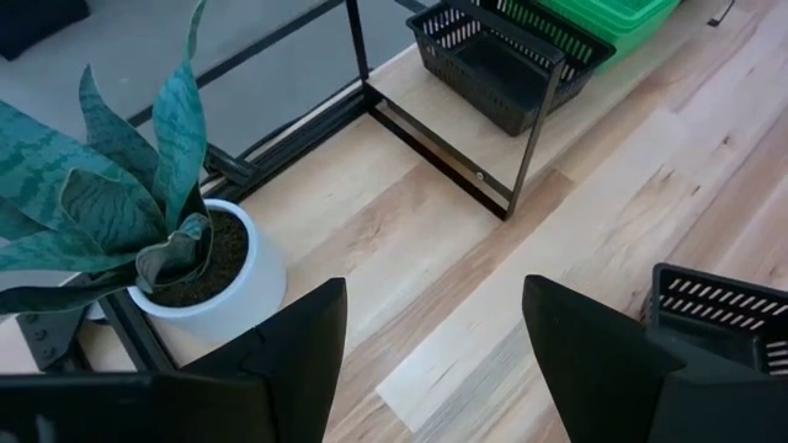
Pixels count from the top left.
Question: If this photo were printed on thin paper and viewed from the back against a light, which side would the bright green basket near (622,20) be on, right or left?
Answer: Left

Question: Which edge of the potted plant near (107,215), right or left as the camera sees it, should a person grab to hold it at the end nearest the gripper?
Answer: Right

Question: Cropping away the half of the image with the part of the bright green basket near (622,20), which half would be kept, right or left?
Answer: Left

